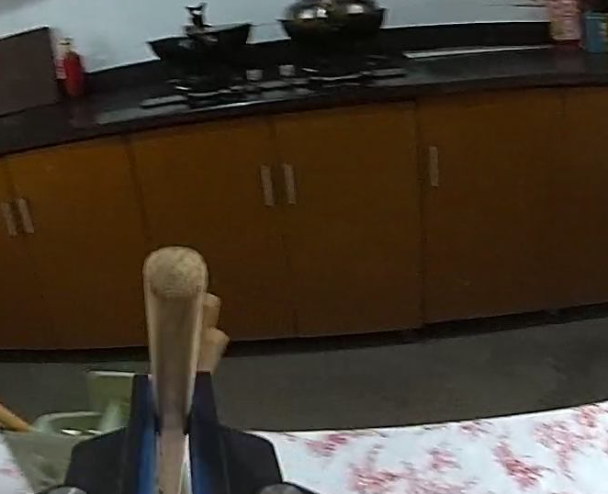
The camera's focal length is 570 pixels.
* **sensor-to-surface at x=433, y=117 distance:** 1.38m.
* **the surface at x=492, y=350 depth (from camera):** 1.58m.
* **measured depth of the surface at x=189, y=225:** 1.49m.
